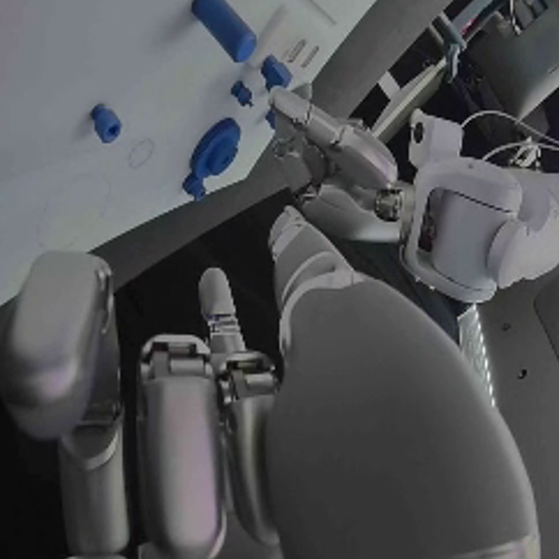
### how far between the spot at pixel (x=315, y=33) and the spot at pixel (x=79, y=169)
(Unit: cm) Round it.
About 24 centimeters

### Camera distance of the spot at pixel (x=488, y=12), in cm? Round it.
About 111 centimeters

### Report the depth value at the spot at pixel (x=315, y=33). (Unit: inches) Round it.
About 11 inches

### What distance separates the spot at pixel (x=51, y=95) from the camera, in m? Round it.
About 0.11 meters

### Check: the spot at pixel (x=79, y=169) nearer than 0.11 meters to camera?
Nope

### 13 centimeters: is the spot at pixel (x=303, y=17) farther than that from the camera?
Yep

